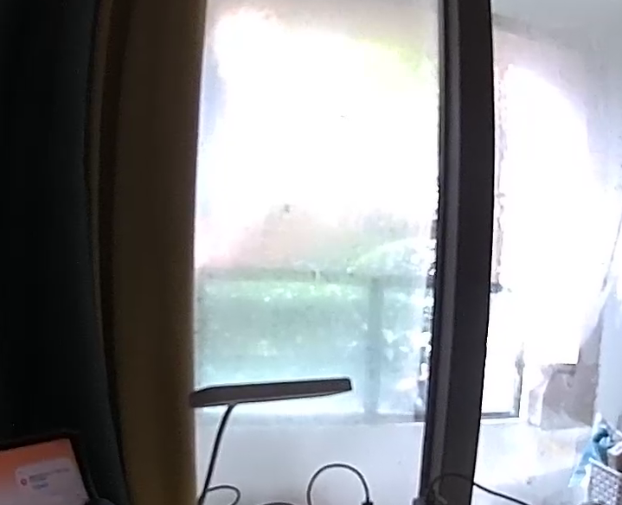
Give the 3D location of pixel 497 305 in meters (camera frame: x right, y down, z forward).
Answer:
(0.305, 0.080, 0.825)

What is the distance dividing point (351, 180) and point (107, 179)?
1.220 feet

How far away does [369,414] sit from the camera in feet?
2.62

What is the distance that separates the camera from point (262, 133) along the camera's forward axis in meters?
0.78

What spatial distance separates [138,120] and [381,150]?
1.270 ft

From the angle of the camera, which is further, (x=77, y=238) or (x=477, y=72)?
(x=477, y=72)

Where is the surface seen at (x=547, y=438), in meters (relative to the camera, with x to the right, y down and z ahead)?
(0.433, 0.326, 0.852)

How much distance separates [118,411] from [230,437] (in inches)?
8.27

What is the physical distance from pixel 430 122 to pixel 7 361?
0.71 m

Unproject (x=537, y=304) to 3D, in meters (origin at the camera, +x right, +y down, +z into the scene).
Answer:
(0.386, 0.079, 0.843)

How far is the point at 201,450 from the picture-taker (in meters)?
0.67

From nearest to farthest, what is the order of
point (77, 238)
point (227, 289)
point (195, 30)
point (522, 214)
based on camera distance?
point (77, 238) < point (195, 30) < point (227, 289) < point (522, 214)

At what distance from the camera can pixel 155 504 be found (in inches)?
23.51

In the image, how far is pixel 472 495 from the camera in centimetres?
79.9

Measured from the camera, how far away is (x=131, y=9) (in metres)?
0.57

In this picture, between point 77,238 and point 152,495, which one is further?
point 152,495

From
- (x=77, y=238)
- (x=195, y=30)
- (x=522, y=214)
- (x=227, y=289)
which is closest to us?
(x=77, y=238)

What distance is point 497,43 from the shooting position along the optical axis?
2.768 ft

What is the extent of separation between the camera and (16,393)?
1.851ft

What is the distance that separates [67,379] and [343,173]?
488 millimetres

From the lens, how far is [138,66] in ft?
1.89

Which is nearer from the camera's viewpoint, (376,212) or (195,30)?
(195,30)

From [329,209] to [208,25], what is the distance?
352 millimetres
